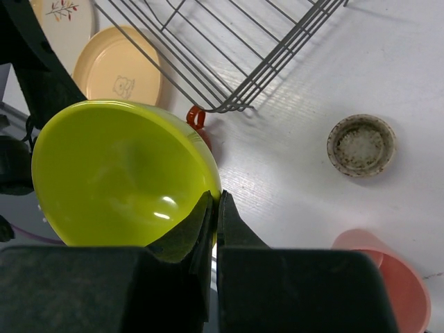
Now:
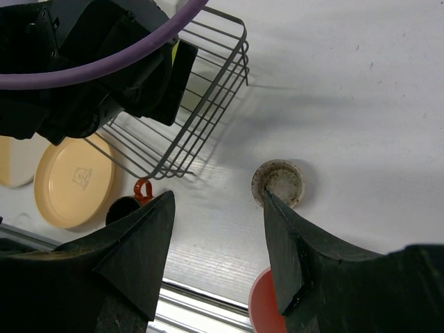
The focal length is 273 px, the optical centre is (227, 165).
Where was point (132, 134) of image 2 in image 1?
[185, 46]
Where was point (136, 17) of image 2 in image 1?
moved
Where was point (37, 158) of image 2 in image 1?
[73, 56]
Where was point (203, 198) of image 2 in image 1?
[261, 138]
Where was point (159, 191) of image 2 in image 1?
[211, 121]
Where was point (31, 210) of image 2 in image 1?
hidden
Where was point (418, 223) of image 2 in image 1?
out of view
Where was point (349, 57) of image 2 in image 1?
out of view
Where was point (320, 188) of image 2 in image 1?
[406, 156]
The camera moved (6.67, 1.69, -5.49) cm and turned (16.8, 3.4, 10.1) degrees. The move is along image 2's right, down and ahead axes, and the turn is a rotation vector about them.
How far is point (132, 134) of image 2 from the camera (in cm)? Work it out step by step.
Same point in image 1: (185, 46)
Lens distortion: small
With the camera's turn undone = (185, 46) rotated by (-16.8, -3.4, -10.1) degrees = (160, 141)
Shift in x = 160 - 132 = 28 px
Pixels from centre = 160 - 227 = -67 px
Depth = (focal length * move right - pixels from centre * move ahead) / shift = (273 * 6.67 - (-67) * (-5.49)) / 28 = (1820.91 - 367.83) / 28 = 1453.08 / 28 = 51.9 cm
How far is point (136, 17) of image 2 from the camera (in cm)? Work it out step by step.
Same point in image 1: it moved, so can't triangulate
Depth by eye: about 16.8 cm
